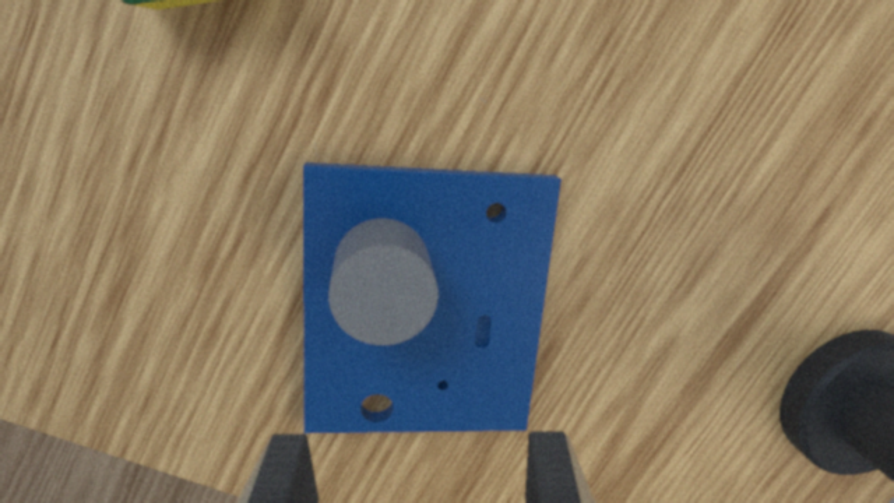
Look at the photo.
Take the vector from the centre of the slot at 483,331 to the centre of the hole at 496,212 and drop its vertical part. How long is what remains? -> 64 millimeters
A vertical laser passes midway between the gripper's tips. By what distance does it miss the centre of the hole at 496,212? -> 52 millimeters
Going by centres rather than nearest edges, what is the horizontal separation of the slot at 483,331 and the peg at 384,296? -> 64 millimeters
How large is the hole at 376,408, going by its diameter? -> 17 millimeters
